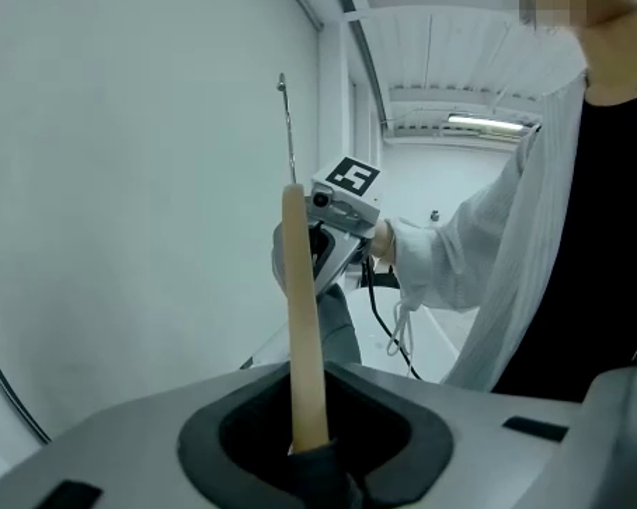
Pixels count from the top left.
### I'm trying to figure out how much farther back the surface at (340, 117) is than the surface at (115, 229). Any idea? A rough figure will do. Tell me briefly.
Around 903 mm deeper.

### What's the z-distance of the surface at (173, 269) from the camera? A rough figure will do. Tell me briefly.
Roughly 548 mm.

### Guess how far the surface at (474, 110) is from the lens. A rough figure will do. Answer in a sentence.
It's 2373 mm away.

